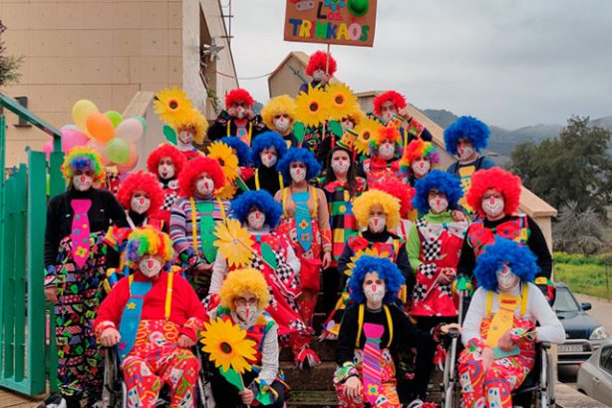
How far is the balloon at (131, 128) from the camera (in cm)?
799.6
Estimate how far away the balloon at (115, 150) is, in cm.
741.8
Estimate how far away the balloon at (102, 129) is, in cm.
764.8
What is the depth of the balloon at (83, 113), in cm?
783.6
